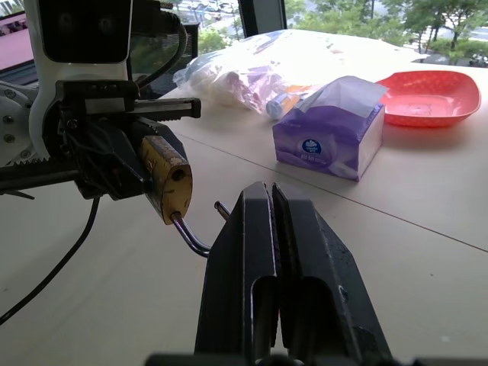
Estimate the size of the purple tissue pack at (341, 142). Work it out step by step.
Real size: about 14.3 cm
Edges: (275, 145), (381, 141)
Size in the image = sqrt((381 - 275)^2 + (145 - 141)^2) = 106 px
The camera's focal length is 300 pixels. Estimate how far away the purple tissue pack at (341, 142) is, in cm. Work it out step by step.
Depth = focal length * real size / size in the image = 300 * 14.3 / 106 = 40.5 cm
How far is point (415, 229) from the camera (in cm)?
30.2
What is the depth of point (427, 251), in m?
0.281
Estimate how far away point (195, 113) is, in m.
0.198
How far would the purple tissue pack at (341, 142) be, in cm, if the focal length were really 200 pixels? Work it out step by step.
Depth = focal length * real size / size in the image = 200 * 14.3 / 106 = 27.0 cm
